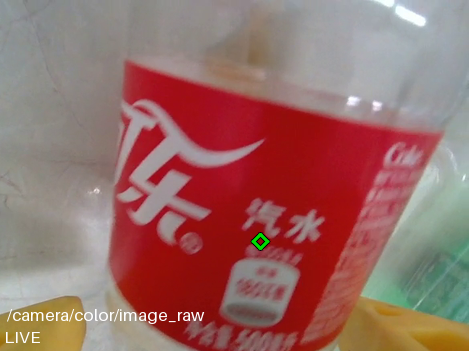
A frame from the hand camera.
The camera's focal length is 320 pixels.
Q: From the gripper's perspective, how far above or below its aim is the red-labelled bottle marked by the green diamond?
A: Up by 1.7 inches
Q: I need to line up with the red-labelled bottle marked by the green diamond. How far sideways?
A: Right by 0.3 inches
